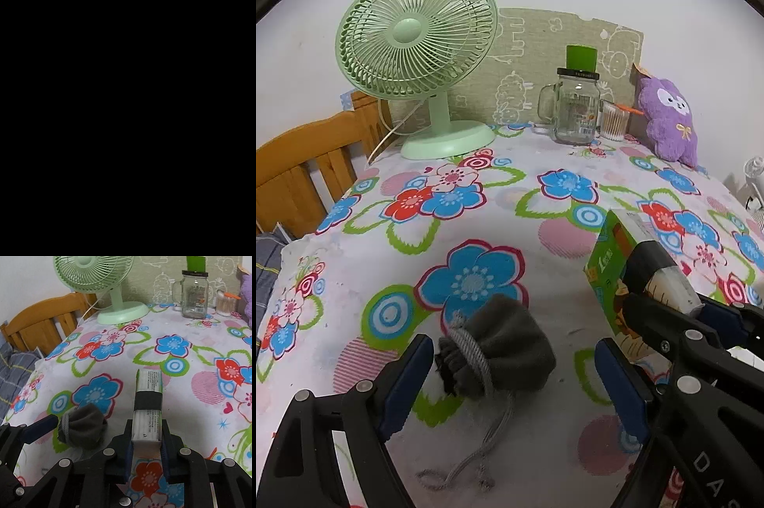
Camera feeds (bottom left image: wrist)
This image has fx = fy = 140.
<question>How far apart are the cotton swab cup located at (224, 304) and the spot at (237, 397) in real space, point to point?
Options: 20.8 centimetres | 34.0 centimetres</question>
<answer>34.0 centimetres</answer>
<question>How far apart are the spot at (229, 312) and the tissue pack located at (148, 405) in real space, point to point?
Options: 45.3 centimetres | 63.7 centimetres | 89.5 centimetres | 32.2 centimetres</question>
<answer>45.3 centimetres</answer>
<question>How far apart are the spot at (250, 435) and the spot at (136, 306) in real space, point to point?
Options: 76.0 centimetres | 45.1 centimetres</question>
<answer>45.1 centimetres</answer>
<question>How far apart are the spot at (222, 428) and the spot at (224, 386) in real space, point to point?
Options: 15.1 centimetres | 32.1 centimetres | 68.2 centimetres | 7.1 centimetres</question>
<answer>7.1 centimetres</answer>
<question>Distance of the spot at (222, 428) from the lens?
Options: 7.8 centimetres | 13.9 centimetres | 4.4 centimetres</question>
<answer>13.9 centimetres</answer>
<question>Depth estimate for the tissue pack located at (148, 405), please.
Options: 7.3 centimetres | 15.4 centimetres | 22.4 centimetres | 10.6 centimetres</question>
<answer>10.6 centimetres</answer>
